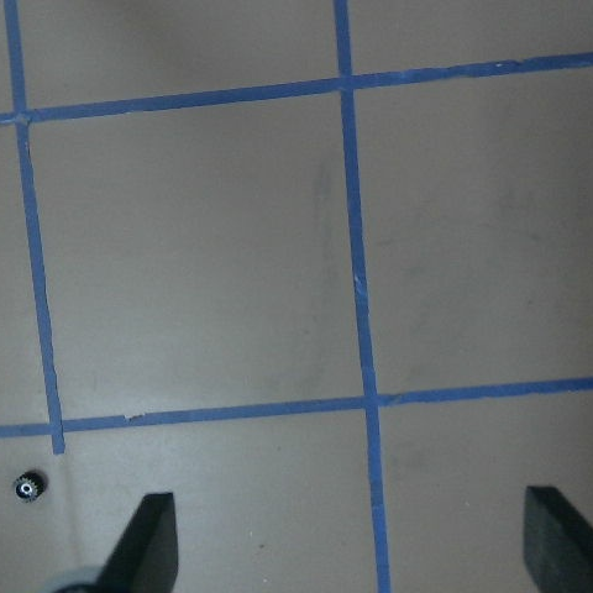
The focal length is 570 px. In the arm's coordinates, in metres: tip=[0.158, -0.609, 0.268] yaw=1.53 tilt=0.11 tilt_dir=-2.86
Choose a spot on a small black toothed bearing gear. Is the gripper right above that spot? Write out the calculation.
Small black toothed bearing gear: pixel (31, 484)
Where the gripper would land: (334, 368)
Offset right in the image: about -0.238 m
Offset up in the image: about -0.085 m
Image right, in the arm's axes = (cos(yaw), sin(yaw)) = (cos(1.53), sin(1.53)) = (0.041, 0.999)
Image up, in the arm's axes = (-sin(yaw), cos(yaw)) = (-0.999, 0.041)
Move = offset right * image right + offset up * image up = -0.238 * (0.041, 0.999) + (-0.085) * (-0.999, 0.041) = (0.075, -0.241) m
Goal = tip + move = (0.158, -0.609) + (0.075, -0.241) = (0.233, -0.850) m
Distance to move = sqrt(0.075^2 + (-0.241)^2) = 0.252 m
Lined up (within 0.02 m)? 0.252 >= 0.02, so no
